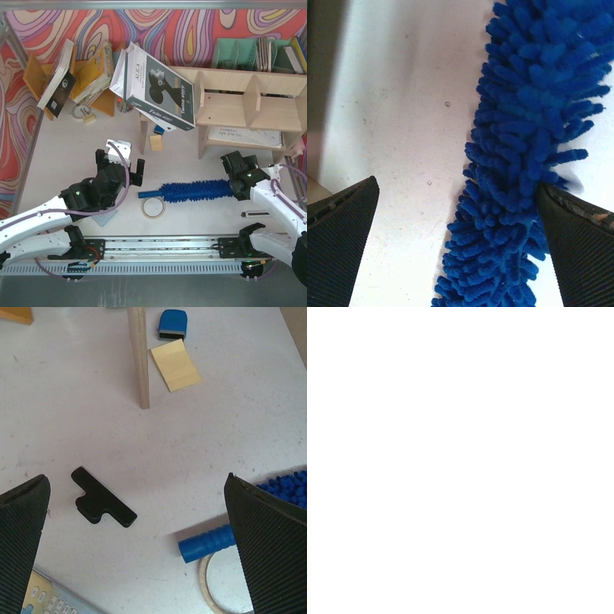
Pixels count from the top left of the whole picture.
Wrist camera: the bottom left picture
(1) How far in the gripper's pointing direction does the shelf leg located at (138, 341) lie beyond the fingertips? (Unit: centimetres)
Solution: 17.1 centimetres.
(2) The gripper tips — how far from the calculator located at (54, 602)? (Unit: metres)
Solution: 0.239 metres.
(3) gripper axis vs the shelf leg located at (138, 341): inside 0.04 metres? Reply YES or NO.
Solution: YES.
